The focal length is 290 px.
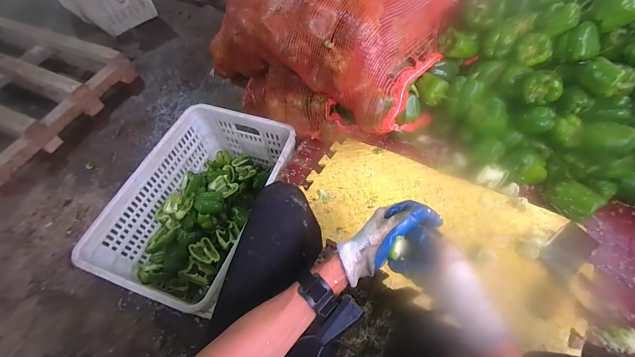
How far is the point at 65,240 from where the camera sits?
1004 millimetres

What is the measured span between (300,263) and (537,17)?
0.748m

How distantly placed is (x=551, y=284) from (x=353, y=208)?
401mm

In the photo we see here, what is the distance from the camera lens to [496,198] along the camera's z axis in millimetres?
651

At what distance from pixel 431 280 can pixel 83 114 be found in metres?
1.459

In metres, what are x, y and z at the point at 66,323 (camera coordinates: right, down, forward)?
(-0.731, 0.422, 0.856)

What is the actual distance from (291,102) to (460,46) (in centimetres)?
43.1

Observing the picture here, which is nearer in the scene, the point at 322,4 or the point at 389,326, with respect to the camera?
the point at 322,4

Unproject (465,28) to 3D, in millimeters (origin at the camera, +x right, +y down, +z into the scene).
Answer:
(346, -352, 688)

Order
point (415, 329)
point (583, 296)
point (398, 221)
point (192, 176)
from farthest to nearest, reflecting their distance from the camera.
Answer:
point (192, 176) → point (415, 329) → point (583, 296) → point (398, 221)

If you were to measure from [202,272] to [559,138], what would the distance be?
0.948 metres

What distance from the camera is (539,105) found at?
649mm

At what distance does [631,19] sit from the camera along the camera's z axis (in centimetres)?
61.1

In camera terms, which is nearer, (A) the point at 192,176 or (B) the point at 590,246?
(B) the point at 590,246

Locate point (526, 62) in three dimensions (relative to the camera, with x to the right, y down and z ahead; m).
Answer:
(0.469, -0.261, 0.660)

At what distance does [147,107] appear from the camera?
50.29 inches

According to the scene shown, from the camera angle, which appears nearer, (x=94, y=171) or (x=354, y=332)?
(x=354, y=332)

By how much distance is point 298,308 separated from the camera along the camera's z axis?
1.263 ft

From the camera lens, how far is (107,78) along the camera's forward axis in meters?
1.262

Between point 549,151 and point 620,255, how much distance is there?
242 mm

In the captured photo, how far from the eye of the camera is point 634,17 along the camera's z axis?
0.607m

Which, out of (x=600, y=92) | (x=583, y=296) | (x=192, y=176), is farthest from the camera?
(x=192, y=176)

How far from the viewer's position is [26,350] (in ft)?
2.731
